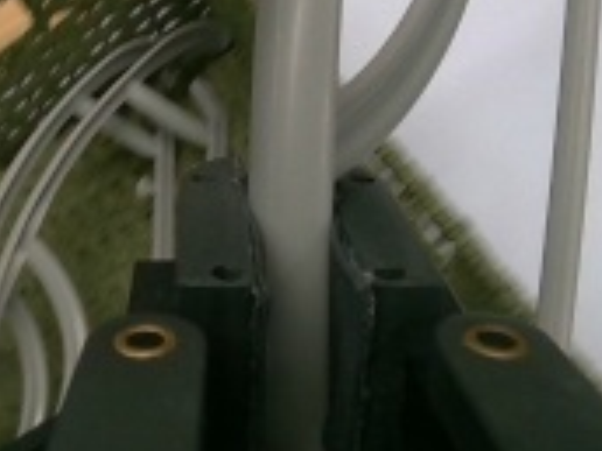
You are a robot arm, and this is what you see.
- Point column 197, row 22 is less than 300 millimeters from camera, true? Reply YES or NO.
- NO
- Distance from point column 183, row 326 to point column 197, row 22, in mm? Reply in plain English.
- Best guess: 352 millimeters.
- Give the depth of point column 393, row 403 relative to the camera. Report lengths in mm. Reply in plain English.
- About 84 millimeters.
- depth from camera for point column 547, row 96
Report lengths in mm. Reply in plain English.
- Close to 383 millimeters.
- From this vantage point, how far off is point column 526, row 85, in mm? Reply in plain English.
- About 387 millimeters from the camera.
